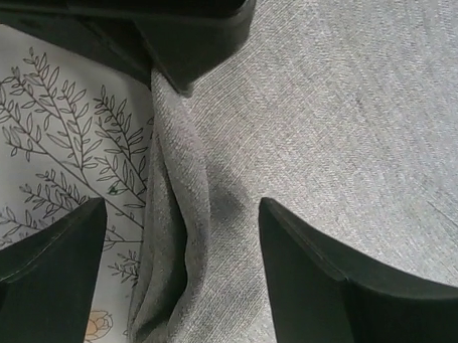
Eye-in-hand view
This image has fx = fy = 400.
fingertips → the soft grey cloth napkin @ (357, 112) - 100 millimeters
